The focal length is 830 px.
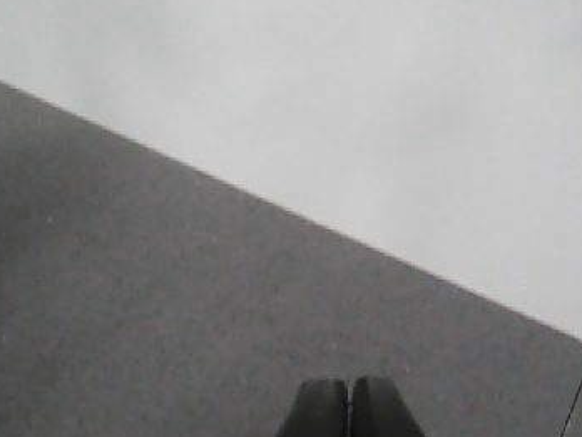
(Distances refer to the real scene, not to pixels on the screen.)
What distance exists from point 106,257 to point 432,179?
277 millimetres

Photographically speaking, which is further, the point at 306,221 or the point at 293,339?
the point at 306,221

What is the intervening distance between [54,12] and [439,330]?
0.474m

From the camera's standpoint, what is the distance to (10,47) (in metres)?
0.869

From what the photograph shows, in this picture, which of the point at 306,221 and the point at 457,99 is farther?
the point at 306,221

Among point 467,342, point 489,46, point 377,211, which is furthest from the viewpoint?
point 377,211

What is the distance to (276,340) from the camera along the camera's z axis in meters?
0.641

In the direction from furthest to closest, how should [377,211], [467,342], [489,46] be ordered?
[377,211], [467,342], [489,46]

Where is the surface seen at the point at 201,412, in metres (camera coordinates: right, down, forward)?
(-0.060, 0.133, 0.573)

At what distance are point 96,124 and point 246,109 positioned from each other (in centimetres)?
18.6

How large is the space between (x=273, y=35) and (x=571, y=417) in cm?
39.1

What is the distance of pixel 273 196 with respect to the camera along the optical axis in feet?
2.591

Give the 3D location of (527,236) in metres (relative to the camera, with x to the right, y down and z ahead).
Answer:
(0.196, 0.015, 0.670)

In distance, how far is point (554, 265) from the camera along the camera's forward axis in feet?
2.198

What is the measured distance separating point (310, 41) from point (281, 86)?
53mm

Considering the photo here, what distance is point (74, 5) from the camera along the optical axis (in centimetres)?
80.2

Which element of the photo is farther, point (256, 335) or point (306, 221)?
point (306, 221)

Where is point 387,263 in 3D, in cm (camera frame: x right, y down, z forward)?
(8.8, 4.1, 74.0)

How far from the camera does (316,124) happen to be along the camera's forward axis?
72.6 cm

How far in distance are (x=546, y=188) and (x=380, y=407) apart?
57.1 centimetres

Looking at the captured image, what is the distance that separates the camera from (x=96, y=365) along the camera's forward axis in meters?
0.595

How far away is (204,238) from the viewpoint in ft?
2.401

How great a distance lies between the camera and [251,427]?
0.568 meters
